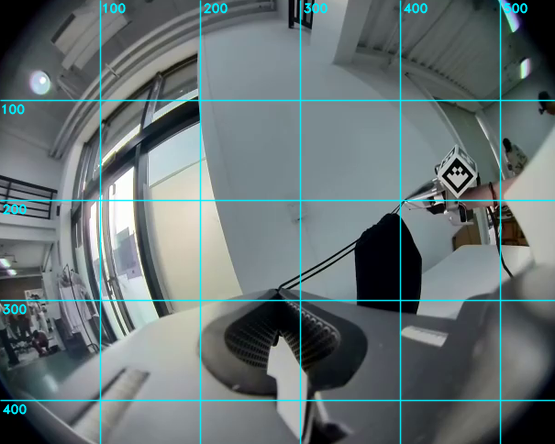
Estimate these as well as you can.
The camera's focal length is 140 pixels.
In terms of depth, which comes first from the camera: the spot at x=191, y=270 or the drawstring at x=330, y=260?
The drawstring at x=330, y=260.
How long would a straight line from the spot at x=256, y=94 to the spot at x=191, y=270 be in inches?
57 inches.
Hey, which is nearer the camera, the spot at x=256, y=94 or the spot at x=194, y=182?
The spot at x=256, y=94.
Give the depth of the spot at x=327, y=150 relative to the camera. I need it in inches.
27 inches.
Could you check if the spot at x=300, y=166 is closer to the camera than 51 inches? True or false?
True.
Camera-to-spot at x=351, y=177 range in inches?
26 inches.
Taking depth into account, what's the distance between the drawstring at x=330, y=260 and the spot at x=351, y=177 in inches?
18 inches.
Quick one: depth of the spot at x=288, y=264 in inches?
25 inches.
